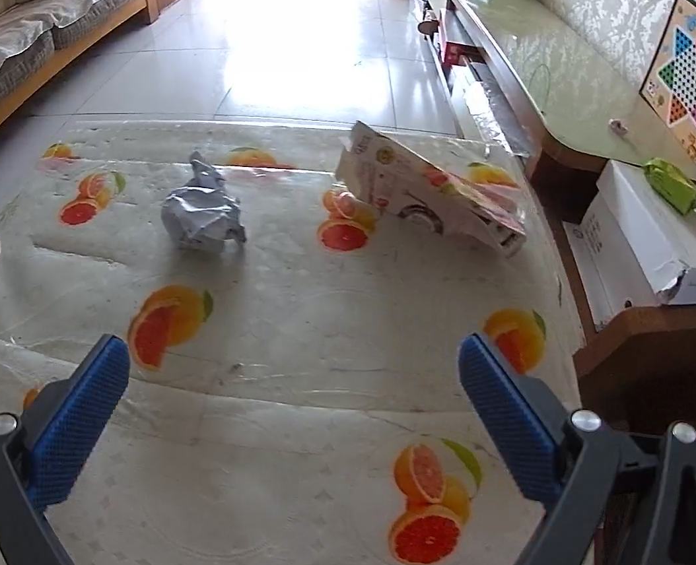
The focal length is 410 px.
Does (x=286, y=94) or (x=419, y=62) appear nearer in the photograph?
(x=286, y=94)

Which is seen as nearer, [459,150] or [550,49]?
[459,150]

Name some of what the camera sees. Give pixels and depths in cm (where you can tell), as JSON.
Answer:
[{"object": "crumpled grey paper ball", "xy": [203, 221], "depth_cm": 25.9}, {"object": "fruit-print table", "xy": [298, 323], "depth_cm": 27.4}, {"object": "torn printed carton", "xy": [437, 198], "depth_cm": 30.5}, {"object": "white box", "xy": [661, 237]}]

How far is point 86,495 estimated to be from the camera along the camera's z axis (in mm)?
181

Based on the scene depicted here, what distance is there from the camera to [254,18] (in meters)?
1.785

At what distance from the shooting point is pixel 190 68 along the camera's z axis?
4.559ft

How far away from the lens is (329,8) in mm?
1955

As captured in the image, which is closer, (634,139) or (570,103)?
(634,139)

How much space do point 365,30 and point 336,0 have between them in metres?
0.591

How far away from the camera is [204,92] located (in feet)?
4.160

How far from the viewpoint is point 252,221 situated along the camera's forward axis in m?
0.326

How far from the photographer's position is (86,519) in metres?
0.173

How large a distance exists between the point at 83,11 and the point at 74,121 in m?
0.547

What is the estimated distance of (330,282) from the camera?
0.973ft

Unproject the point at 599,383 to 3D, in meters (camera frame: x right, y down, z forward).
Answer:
(0.354, 0.152, 0.480)

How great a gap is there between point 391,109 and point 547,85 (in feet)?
2.303

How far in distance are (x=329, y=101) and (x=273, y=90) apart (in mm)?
211

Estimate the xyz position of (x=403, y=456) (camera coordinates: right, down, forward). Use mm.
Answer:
(35, 104, 225)
